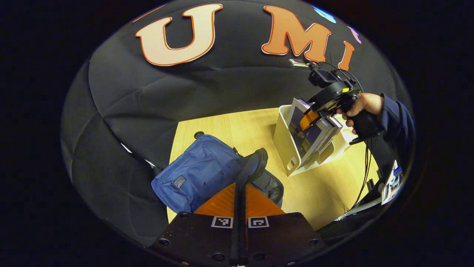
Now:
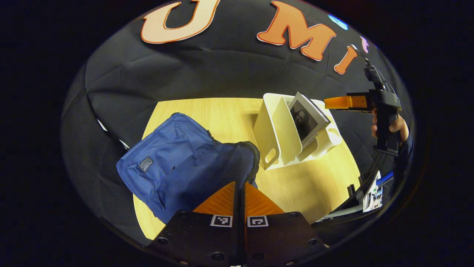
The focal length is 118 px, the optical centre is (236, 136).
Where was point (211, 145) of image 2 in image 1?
[237, 160]
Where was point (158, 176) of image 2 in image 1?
[191, 191]
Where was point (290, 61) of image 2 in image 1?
[296, 69]
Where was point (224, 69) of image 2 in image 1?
[237, 85]
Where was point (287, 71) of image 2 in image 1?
[295, 78]
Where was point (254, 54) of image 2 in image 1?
[262, 67]
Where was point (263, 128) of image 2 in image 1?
[282, 138]
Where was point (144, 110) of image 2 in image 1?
[166, 130]
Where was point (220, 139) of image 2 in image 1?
[243, 153]
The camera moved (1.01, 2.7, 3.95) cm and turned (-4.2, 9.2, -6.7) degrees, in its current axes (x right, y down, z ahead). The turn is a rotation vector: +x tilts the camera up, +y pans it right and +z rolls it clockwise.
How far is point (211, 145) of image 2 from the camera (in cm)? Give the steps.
Match in image 1: (237, 160)
Lens distortion: small
Without the rotation = (237, 160) rotated by (4.2, -9.2, 6.7) degrees = (216, 150)
Disparity in x = 216 - 211 = 5 px, too small to triangulate
Estimated depth ≈ 33.0 cm
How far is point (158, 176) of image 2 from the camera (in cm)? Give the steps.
Match in image 1: (191, 191)
Lens distortion: too large to triangulate
Estimated depth ≈ 25.0 cm
